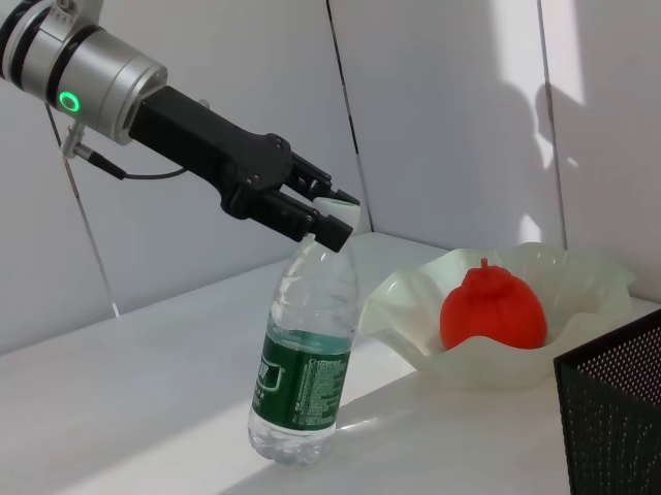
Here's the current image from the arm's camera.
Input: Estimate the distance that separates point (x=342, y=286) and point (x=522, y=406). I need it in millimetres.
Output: I get 161 millimetres.
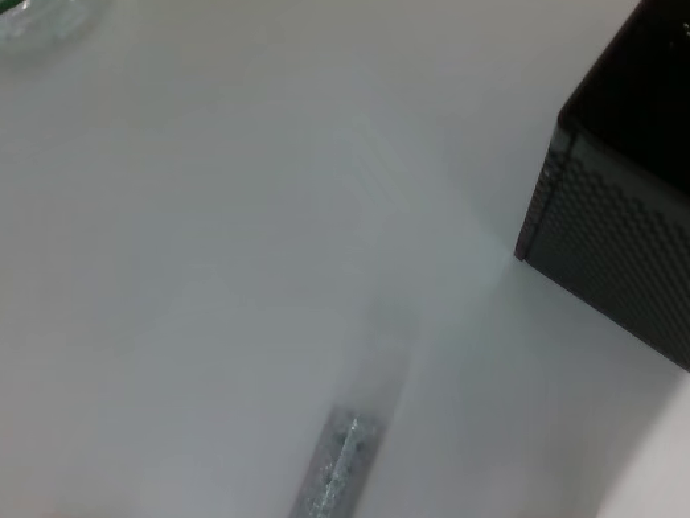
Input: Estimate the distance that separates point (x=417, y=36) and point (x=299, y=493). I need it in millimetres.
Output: I get 127 millimetres.
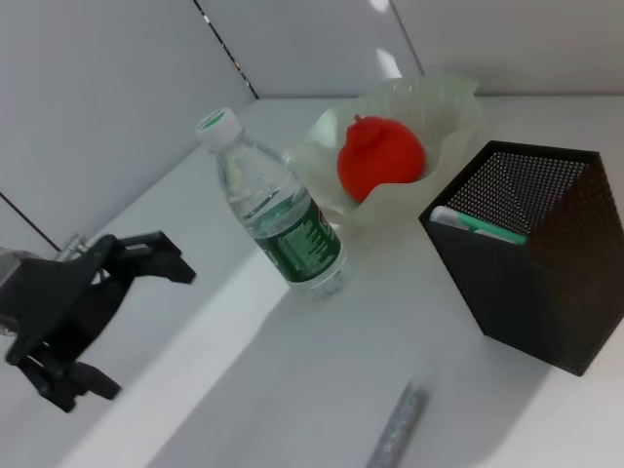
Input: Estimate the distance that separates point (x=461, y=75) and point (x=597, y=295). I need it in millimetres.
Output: I get 360 millimetres.
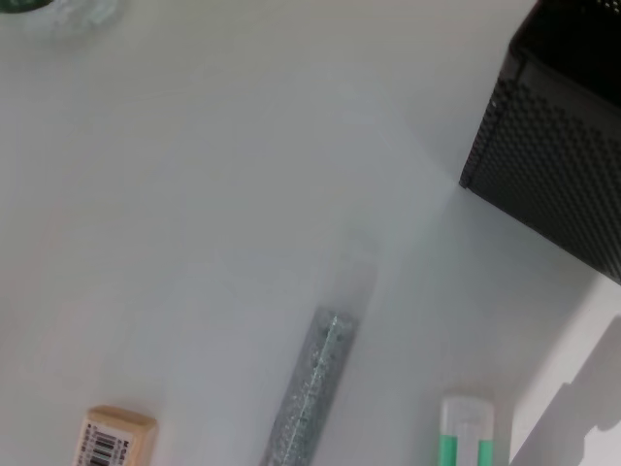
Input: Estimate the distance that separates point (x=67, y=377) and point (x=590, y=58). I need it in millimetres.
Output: I get 192 millimetres.
